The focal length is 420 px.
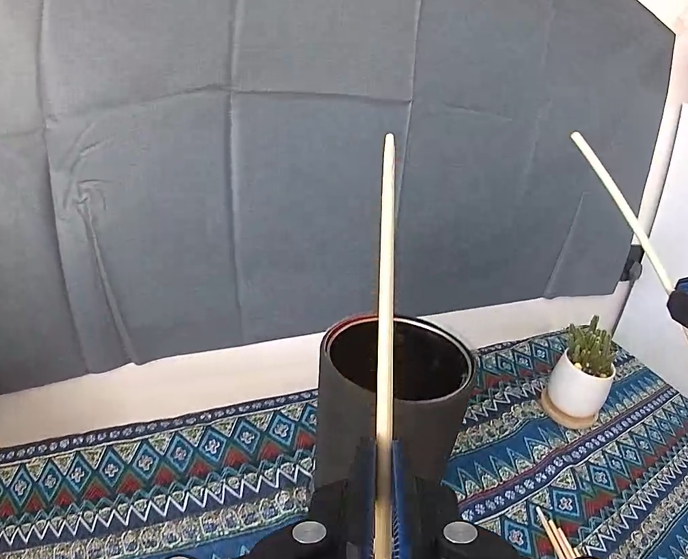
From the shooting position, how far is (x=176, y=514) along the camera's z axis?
0.306 meters

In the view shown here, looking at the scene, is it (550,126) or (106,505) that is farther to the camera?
(550,126)

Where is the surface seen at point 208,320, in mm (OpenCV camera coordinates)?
(-166, 46, 497)

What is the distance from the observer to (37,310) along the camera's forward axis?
0.399 m

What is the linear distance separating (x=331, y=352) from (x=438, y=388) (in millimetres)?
92

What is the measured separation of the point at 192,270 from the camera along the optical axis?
460mm

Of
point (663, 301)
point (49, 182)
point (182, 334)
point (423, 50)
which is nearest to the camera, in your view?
point (49, 182)

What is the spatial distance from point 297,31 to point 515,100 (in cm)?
30.6

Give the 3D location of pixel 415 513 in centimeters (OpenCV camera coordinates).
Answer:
(1.5, 5.0, 8.0)

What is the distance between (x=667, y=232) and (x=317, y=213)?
771mm

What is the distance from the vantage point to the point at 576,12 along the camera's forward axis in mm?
475

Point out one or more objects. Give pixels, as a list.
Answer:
- black cup [403, 393]

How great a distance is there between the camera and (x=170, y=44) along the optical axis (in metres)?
0.347

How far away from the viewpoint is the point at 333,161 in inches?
18.42

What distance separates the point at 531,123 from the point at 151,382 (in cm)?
62.5

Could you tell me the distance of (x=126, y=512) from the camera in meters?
0.296

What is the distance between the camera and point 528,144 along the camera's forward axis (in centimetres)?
55.3
